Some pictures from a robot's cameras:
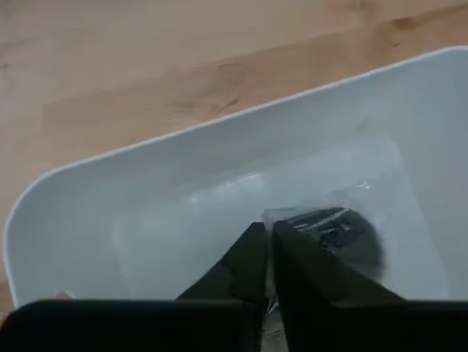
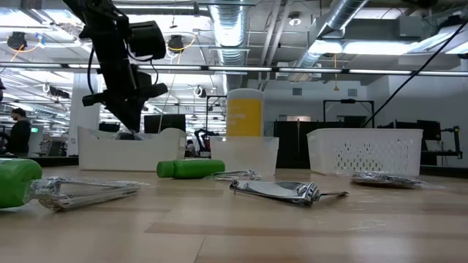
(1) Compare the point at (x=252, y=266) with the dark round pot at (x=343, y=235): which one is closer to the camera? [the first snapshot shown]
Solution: The point at (x=252, y=266) is nearer.
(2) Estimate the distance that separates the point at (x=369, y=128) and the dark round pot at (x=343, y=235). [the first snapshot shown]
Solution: I'd say 0.065 m.
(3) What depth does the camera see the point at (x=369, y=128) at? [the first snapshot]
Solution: 0.187 m, roughly.
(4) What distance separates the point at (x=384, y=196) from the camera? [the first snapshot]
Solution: 0.186 m.
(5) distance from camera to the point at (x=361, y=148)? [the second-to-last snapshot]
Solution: It's roughly 0.189 m from the lens.
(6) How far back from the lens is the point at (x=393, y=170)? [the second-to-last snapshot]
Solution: Around 0.187 m.
